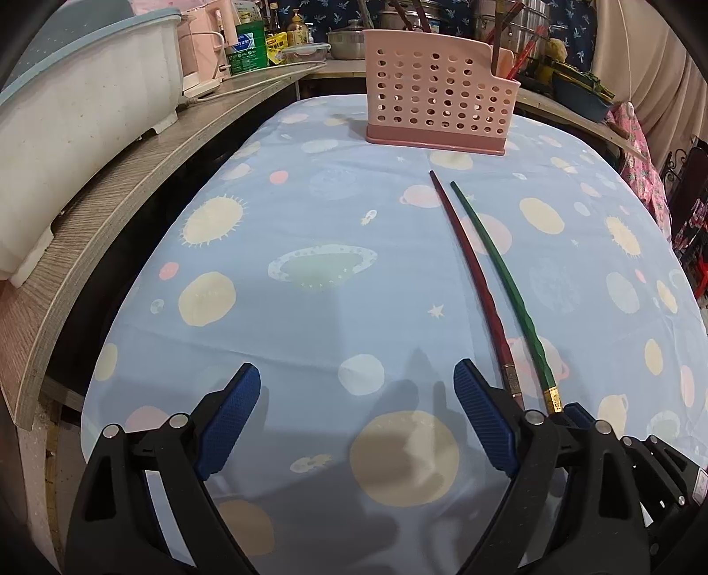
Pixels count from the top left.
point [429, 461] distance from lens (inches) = 4.4
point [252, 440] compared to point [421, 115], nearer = point [252, 440]
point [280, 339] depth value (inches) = 6.1
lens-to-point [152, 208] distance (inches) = 18.9
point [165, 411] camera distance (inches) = 4.9
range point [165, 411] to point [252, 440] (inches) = 2.5
